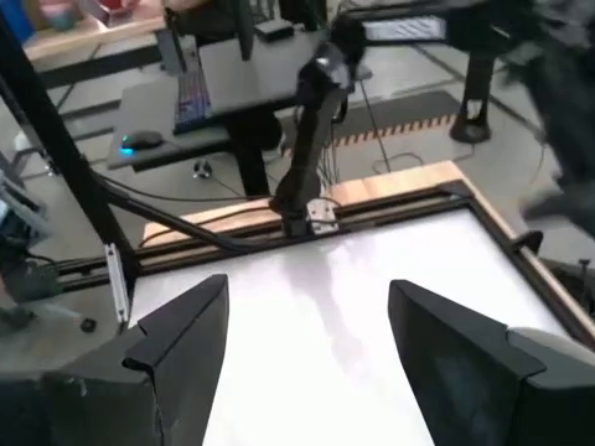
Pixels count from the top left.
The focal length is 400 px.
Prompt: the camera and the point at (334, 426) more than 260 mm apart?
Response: Yep

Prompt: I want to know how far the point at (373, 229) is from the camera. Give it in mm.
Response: 914 mm

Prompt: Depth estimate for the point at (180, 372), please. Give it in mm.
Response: 67 mm

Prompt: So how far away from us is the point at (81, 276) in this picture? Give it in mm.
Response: 870 mm

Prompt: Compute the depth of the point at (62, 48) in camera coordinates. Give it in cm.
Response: 184 cm

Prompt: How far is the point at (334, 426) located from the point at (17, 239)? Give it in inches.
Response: 62 in

